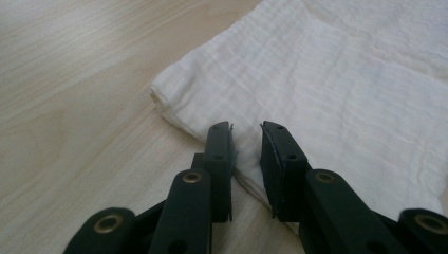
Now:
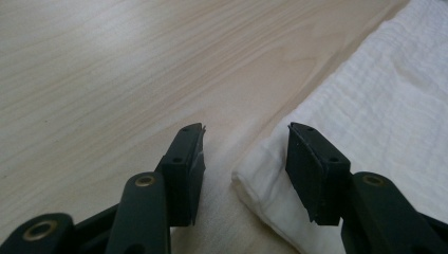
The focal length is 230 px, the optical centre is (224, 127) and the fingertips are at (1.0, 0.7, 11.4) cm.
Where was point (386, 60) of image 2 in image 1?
[297, 1]
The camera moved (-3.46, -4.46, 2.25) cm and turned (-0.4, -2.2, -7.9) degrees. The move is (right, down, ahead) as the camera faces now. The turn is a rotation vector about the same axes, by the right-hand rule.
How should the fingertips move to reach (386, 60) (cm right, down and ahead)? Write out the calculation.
In image 1: (297, 1)
Lens distortion: small
With the camera's turn undone = (297, 1) rotated by (0.4, 2.2, 7.9) degrees = (324, 9)
Parallax in x = 324 - 386 = -62 px
Pixels from centre = 324 - 224 = 100 px
Depth = (focal length × move right - pixels from centre × move ahead) / parallax = (230 × (-3.46) - 100 × 2.25) / (-62) = (-795.8 - 225) / (-62) = -1020.8 / (-62) = 16.5 cm
Right of the camera ≈ 11.8 cm
Down from the camera ≈ -4.8 cm
Offset = (right, down, depth) - fingertips = (11.8, -4.8, 16.5) - (1.0, 0.7, 11.4) = (10.8, -5.5, 5.1) cm
Would the fingertips close on that exact spot? no
